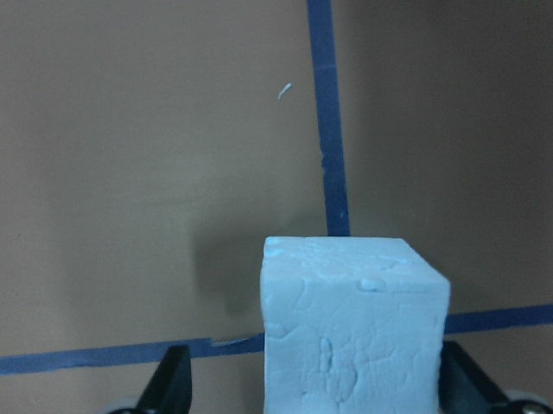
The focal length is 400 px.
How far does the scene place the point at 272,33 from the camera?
0.549 feet

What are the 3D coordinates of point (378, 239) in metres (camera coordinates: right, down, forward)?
(0.043, 0.013, 0.175)

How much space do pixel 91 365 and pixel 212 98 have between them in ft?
0.46

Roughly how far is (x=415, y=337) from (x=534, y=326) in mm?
100

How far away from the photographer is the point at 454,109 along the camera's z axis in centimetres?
17.2

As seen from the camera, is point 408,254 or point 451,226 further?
point 451,226

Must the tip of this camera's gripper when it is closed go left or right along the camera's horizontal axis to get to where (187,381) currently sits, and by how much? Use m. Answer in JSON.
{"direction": "left", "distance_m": 0.045}

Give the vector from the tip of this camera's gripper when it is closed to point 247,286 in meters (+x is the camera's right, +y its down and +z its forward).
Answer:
(-0.027, -0.021, 0.027)

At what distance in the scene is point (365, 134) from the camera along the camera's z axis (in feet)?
0.57

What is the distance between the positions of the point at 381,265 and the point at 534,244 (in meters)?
0.09

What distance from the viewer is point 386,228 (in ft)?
0.59

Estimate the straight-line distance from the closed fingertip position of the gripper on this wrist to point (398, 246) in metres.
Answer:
0.06

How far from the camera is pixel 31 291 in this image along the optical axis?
189mm

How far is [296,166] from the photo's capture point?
177mm

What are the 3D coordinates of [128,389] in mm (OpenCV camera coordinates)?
(-74, 89, 197)

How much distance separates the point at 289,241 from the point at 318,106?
0.06 meters

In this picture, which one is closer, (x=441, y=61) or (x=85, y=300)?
(x=441, y=61)

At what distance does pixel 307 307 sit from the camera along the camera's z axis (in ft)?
0.41

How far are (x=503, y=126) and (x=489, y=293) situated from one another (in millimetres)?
76

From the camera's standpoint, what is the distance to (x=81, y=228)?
183 mm

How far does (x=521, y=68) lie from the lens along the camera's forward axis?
168 mm

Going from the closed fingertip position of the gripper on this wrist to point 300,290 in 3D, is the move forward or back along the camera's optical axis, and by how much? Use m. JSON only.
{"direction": "back", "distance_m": 0.034}

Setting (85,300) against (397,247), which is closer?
(397,247)

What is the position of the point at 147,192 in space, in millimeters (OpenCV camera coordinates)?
(-59, -7, 180)

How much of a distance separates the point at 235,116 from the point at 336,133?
1.75 inches
